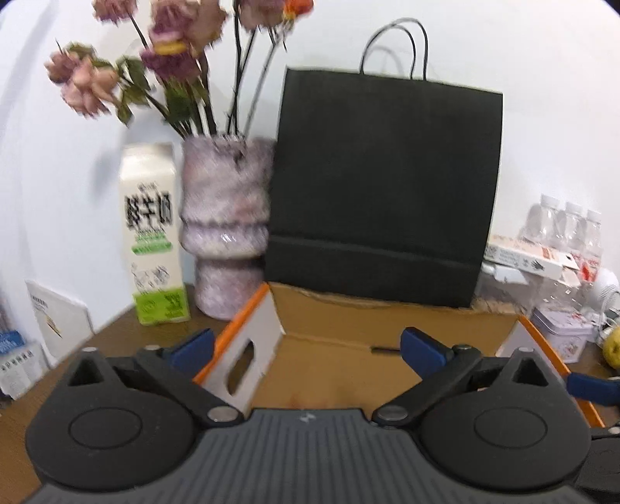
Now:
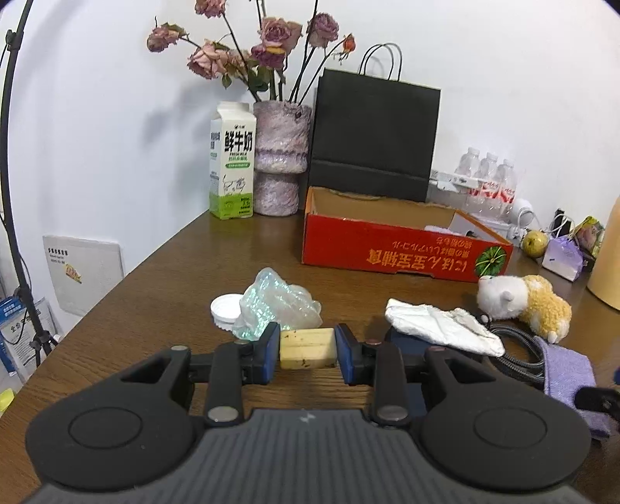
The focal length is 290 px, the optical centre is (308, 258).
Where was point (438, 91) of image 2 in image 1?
[499, 96]
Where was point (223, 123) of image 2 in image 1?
[122, 182]
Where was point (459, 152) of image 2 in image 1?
[526, 202]
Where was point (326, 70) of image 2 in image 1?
[291, 71]
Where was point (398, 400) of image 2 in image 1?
on the gripper
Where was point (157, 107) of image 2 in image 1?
[102, 150]
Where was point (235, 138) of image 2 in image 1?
[142, 207]
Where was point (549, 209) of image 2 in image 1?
out of view
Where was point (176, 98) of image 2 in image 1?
[119, 137]
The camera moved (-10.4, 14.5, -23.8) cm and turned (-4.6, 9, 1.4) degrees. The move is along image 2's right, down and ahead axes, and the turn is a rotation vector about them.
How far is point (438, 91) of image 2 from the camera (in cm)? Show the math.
Match in image 1: (499, 96)
Lens distortion: too large to triangulate
Estimated depth ≈ 47.6 cm
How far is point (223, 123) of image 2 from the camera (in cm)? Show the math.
Match in image 1: (122, 182)
Lens distortion: too large to triangulate
Estimated depth ≈ 46.8 cm
